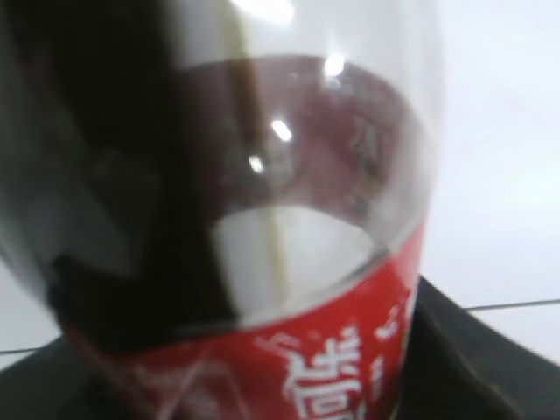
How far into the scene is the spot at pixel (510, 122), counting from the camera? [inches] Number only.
13.4
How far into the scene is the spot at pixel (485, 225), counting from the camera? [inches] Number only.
14.2
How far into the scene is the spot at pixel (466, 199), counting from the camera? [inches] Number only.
14.1
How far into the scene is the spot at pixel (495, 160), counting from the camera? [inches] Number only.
13.7
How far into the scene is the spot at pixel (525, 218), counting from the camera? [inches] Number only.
13.9
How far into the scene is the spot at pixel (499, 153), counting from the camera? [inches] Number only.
13.7
